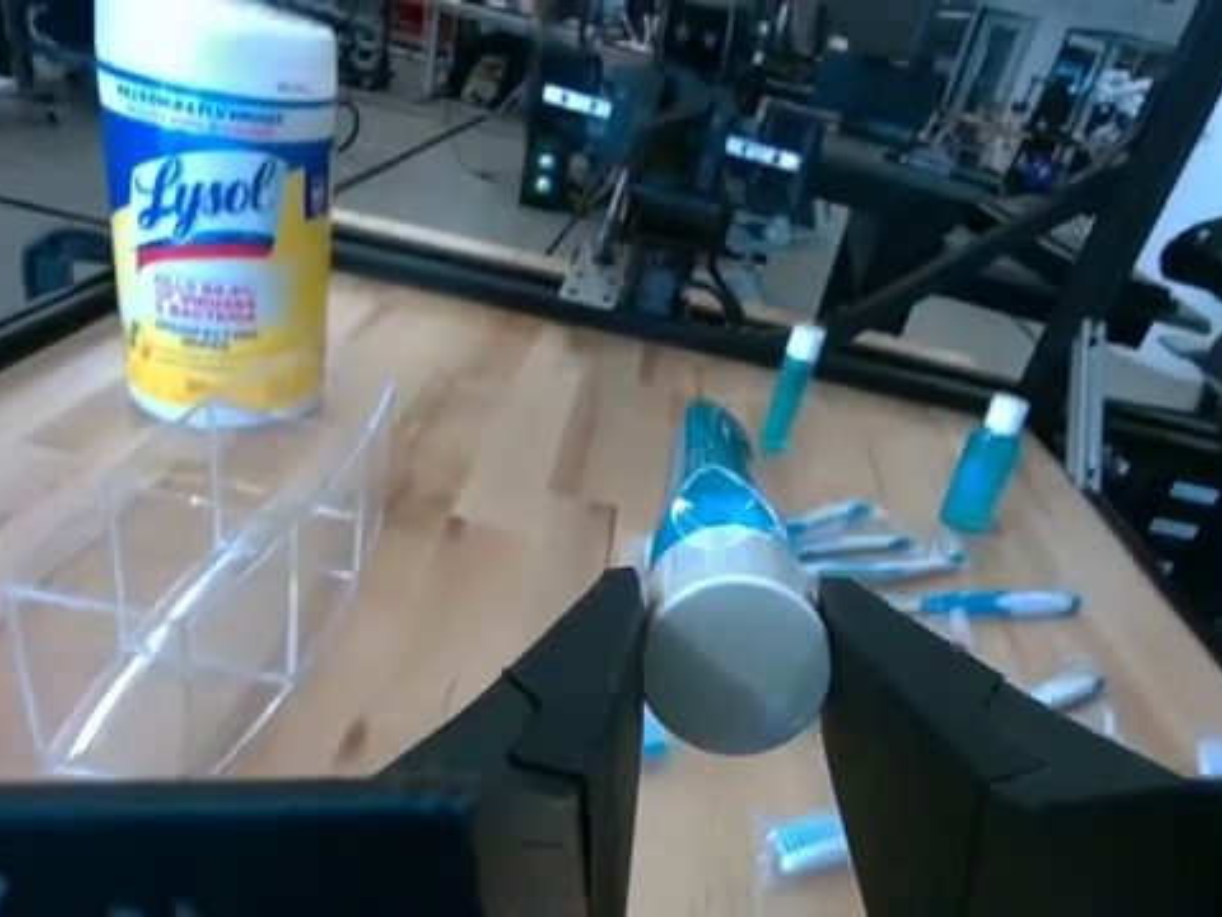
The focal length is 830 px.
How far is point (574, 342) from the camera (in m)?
0.723
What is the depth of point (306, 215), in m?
0.435
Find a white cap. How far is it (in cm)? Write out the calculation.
Location: (737, 650)
Endpoints: (737, 528), (737, 752)
Span in the image = 752 - 528 = 224 px
Actual span ~ 2.7 cm
Distance = focal length * actual span / span in the image = 830 * 2.7 / 224 = 10.0 cm
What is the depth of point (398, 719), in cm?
34.1
